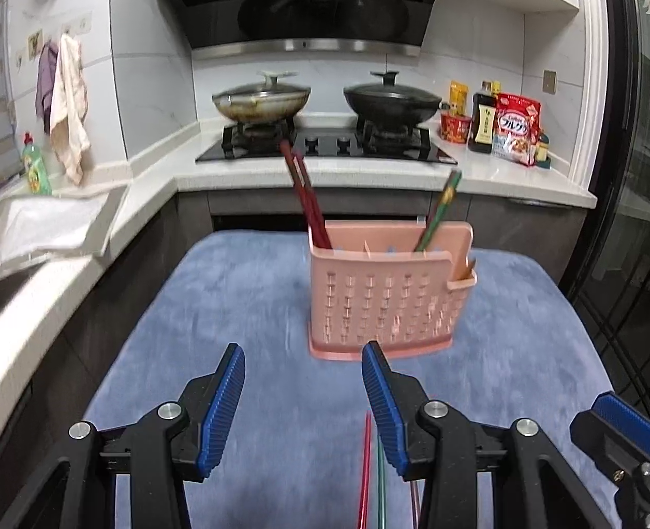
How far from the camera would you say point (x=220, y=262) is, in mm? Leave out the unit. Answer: 523
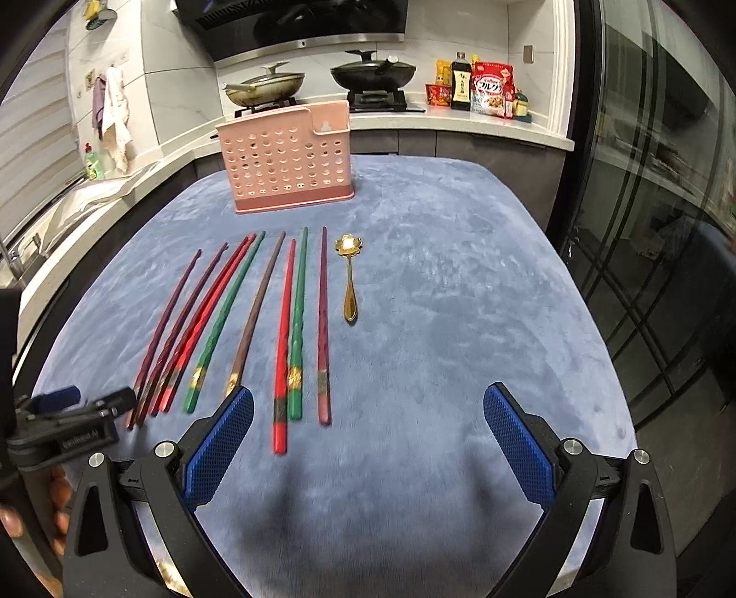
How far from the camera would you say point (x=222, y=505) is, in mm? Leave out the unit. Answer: 131
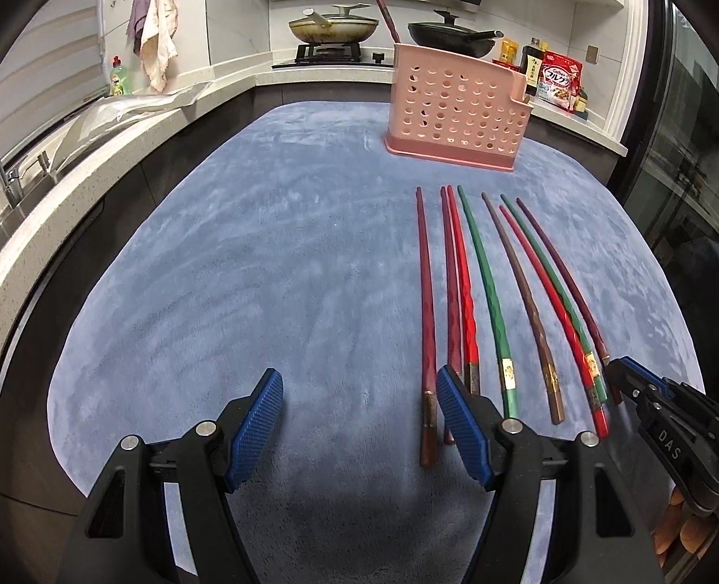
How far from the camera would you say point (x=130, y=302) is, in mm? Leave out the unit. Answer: 169
